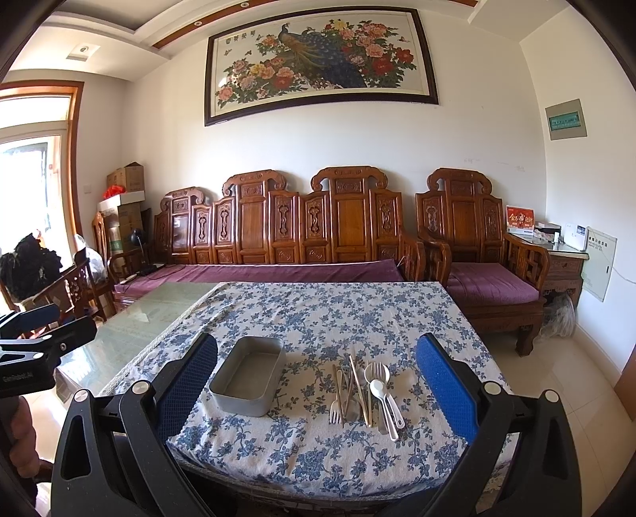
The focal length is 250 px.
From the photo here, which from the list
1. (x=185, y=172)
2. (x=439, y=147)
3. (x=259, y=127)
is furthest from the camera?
(x=185, y=172)

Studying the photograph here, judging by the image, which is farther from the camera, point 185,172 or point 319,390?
point 185,172

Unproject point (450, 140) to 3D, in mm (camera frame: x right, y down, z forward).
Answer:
(962, -923, 1396)

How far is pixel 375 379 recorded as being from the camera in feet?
1.593

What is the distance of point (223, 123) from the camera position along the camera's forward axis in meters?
1.625

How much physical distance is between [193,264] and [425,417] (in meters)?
1.974

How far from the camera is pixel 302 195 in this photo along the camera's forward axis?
1.666m

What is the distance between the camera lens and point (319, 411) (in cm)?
42.4

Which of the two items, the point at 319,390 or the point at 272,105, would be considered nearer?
the point at 319,390

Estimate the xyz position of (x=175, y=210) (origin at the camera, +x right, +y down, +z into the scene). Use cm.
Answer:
(-125.1, -50.9, 187.3)

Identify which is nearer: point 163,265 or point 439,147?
point 439,147

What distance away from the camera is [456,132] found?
1.366 metres

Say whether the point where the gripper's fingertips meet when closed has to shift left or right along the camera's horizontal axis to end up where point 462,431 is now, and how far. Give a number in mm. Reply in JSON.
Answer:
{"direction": "right", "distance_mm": 50}

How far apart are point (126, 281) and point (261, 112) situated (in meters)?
1.666

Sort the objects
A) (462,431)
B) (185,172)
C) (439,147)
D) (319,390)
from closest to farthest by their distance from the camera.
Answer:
(462,431)
(319,390)
(439,147)
(185,172)

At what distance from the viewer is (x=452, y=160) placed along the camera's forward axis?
1.437 metres

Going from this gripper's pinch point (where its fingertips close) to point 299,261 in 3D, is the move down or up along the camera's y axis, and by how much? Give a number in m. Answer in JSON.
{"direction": "up", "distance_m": 0.083}

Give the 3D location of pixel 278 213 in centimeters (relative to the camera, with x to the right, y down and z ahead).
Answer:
(-27.5, -39.3, 170.8)

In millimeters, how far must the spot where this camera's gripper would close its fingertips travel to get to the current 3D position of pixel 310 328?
605

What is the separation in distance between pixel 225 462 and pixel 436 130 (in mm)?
1991

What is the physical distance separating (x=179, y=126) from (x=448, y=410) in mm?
2443

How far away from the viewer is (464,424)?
6.1 centimetres

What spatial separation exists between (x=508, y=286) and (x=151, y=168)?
2964 millimetres

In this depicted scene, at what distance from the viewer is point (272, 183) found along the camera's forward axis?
169.0cm

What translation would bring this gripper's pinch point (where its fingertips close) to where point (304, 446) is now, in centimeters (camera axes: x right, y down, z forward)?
(-2.3, 27.3, 21.5)

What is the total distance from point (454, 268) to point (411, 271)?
359 mm

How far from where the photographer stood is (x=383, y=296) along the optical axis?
0.880m
